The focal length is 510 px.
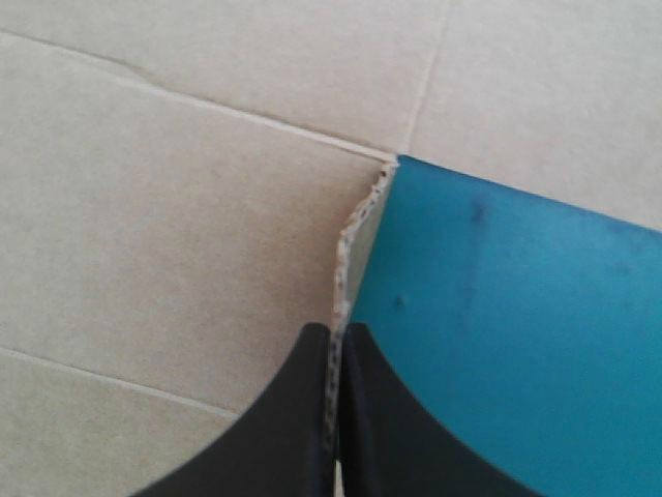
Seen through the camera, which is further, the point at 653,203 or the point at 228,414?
the point at 228,414

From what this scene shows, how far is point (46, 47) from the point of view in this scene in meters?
0.15

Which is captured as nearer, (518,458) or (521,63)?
(521,63)

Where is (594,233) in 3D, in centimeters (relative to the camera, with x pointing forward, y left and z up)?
(15.0, -7.7, -0.3)

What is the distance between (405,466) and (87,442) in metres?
0.16

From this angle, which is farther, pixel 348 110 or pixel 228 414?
pixel 228 414

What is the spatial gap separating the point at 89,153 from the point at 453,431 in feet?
0.48

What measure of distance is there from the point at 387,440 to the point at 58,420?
0.16 metres

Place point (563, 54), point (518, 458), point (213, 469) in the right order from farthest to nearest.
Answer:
point (518, 458) → point (563, 54) → point (213, 469)

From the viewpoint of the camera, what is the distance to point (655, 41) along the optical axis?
0.13 m

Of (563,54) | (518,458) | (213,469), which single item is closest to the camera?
(213,469)

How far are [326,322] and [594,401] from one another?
0.09 m

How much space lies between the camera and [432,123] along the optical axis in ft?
0.47

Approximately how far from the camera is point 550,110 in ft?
0.46

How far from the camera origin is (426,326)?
16.3 centimetres

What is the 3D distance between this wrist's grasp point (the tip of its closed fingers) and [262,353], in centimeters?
5.6

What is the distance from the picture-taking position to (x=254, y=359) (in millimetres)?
172

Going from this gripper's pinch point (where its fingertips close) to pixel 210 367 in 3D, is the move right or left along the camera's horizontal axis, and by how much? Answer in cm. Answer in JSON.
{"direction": "left", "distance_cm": 4.2}

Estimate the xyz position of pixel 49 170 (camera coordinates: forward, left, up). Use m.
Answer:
(0.158, 0.086, 0.017)

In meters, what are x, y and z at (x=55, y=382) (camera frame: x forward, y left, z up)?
(0.180, 0.096, -0.055)

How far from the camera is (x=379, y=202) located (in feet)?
0.50

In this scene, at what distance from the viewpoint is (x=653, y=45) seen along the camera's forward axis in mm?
134

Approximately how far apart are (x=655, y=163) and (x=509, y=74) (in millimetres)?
48

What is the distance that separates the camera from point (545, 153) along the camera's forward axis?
144 mm

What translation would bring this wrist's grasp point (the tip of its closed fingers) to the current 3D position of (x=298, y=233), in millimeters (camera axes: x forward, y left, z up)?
(36, 11, 29)

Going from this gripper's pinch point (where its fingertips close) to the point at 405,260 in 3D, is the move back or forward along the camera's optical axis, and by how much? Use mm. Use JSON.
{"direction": "forward", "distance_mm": 35}

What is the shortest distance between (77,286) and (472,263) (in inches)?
5.01
